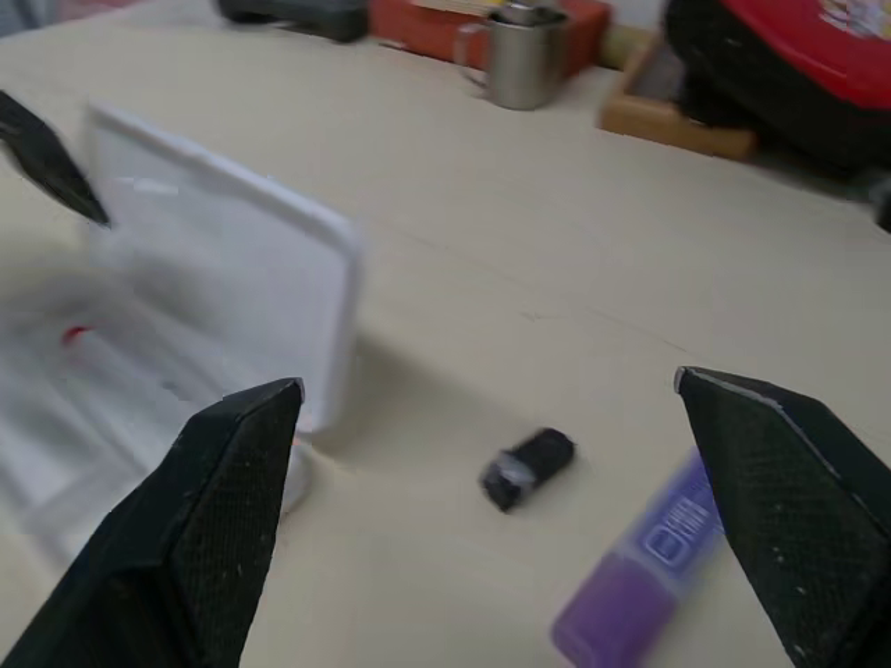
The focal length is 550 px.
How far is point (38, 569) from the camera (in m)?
0.20
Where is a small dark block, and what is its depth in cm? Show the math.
Pixel: (528, 469)
Endpoints: (486, 496), (563, 435)
Span in pixels = sqrt((563 - 486)**2 + (496 - 435)**2) = 98 px
Physical span ~ 4.2 cm
Distance from the camera = focal length * physical span / span in pixels = 550 * 4.2 / 98 = 23.6 cm
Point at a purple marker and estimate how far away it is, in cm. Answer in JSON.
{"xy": [643, 571], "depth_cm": 18.8}
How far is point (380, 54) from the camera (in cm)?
59.4
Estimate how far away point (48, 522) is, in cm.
20.7
